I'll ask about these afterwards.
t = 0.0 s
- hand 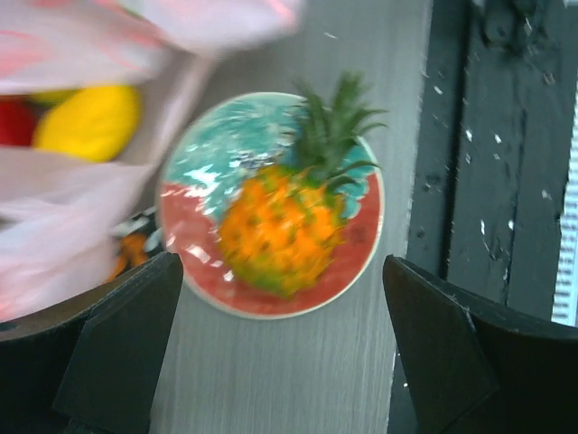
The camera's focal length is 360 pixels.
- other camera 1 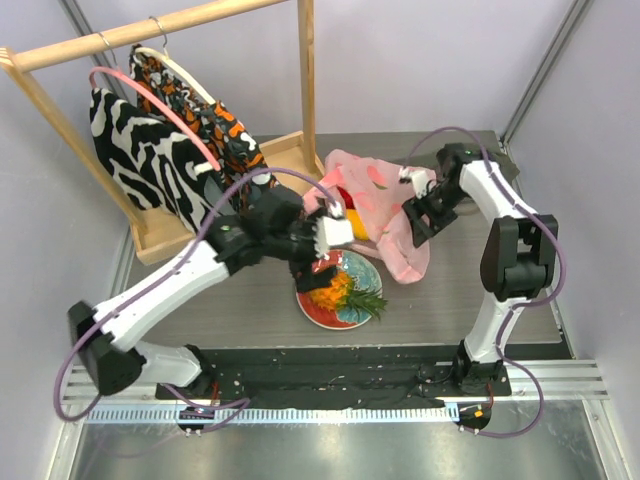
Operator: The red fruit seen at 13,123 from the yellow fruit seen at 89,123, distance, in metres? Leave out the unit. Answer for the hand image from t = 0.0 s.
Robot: 0.074
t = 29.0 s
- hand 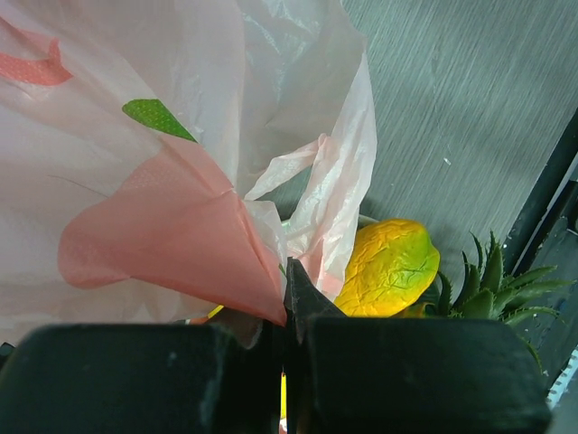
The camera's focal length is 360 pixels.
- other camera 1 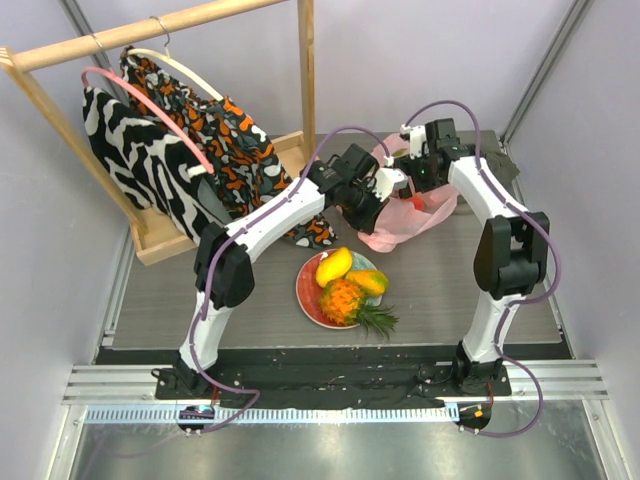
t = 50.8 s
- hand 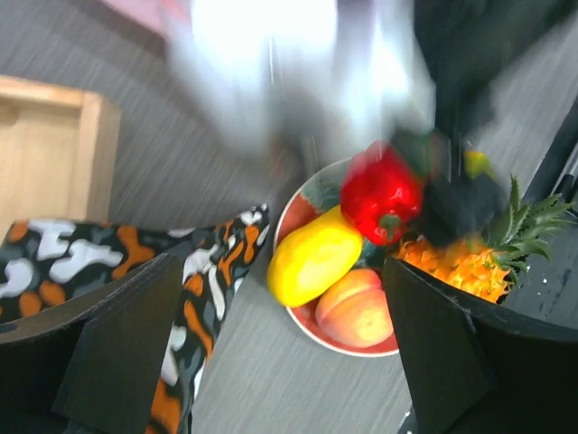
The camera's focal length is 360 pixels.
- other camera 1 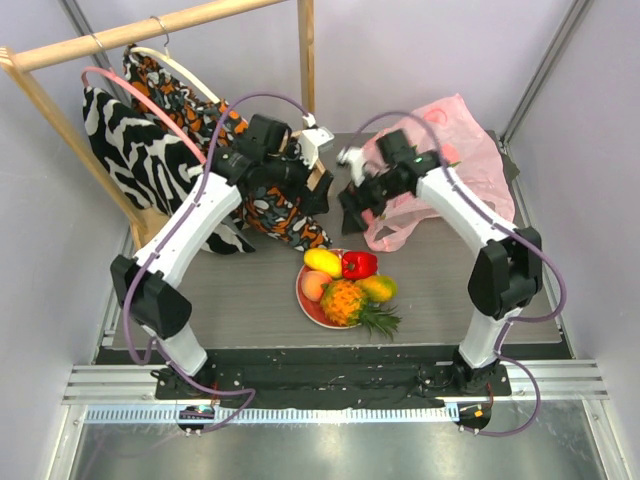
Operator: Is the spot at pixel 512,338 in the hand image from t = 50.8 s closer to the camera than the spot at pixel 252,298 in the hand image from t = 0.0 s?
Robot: Yes.
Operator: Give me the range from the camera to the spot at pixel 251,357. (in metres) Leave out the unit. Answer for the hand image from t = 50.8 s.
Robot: 0.390
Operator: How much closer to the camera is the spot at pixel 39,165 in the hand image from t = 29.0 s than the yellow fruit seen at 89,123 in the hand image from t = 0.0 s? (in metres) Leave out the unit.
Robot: 0.155
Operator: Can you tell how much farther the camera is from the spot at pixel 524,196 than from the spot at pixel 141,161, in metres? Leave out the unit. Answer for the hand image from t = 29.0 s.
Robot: 0.136
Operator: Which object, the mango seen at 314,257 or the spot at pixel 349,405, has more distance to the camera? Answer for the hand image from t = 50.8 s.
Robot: spot at pixel 349,405
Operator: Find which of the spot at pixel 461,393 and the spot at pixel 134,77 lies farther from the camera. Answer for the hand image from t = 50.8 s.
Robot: spot at pixel 134,77
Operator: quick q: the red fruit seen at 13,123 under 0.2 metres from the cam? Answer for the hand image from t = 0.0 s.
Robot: No.
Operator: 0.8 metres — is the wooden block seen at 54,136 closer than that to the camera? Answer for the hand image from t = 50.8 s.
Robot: Yes.
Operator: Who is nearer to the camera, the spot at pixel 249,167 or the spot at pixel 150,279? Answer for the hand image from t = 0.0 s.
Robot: spot at pixel 150,279
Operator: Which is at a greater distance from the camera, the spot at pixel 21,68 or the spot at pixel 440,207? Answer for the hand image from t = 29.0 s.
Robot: spot at pixel 440,207
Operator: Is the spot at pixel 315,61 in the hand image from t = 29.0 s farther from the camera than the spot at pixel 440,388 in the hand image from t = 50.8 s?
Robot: Yes.
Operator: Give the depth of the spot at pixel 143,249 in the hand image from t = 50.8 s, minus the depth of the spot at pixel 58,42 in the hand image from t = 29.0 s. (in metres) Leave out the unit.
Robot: 0.138
